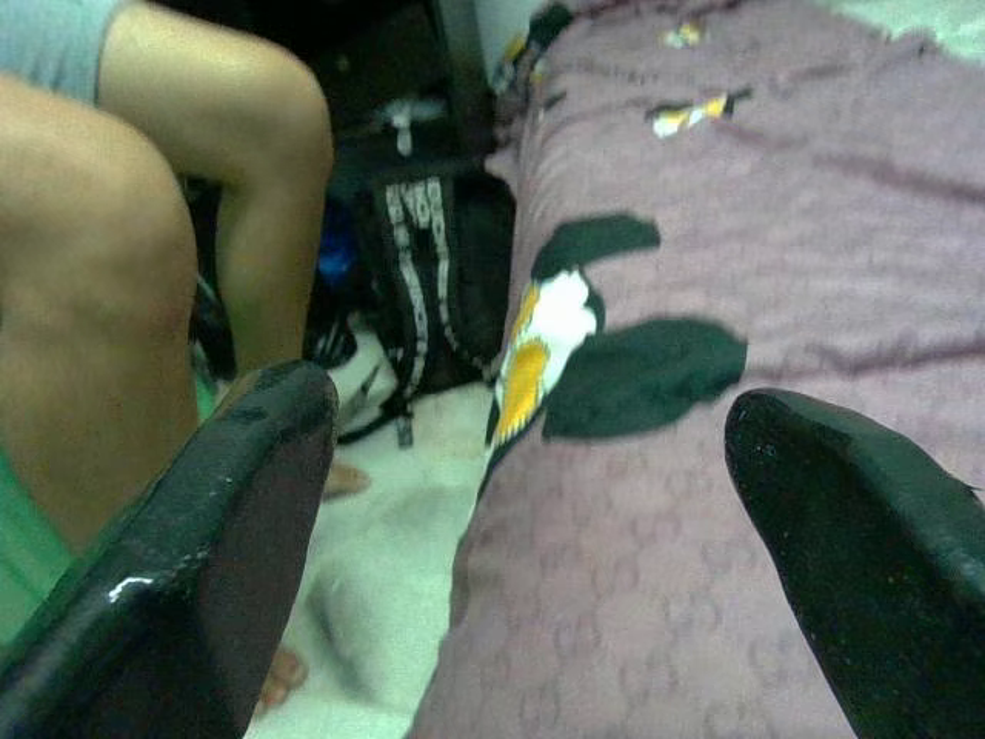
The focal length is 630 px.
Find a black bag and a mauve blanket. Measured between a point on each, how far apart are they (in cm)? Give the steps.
Black bag: at (436, 222), depth ≈ 97.3 cm
Mauve blanket: at (816, 211), depth ≈ 39.4 cm
Offset in the image plane ≈ 32.2 cm
Depth offset = 97.3 − 39.4 = 57.9 cm
Straight-line distance = √(offset in the image plane² + depth offset²) = √(32.2² + 57.9²) = 66.3 cm
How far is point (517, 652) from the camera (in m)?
0.199
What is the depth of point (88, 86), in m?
0.546
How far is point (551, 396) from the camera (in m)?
0.302
